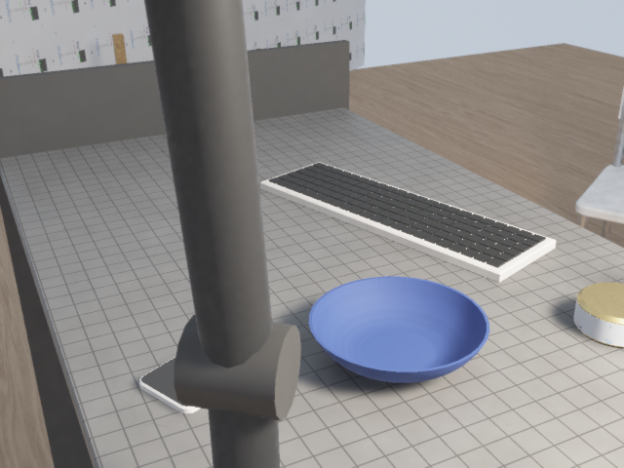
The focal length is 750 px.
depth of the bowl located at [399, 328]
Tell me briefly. About 79.4 centimeters.
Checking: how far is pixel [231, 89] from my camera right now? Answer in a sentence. I'd estimate 36.4 centimeters.
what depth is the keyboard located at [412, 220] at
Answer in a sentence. It's 101.4 centimeters away.
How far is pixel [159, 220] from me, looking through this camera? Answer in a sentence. The depth is 106.7 centimeters.
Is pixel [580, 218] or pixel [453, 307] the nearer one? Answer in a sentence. I'd say pixel [453, 307].
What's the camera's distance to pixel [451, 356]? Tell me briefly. Somewhere near 73.8 centimeters.
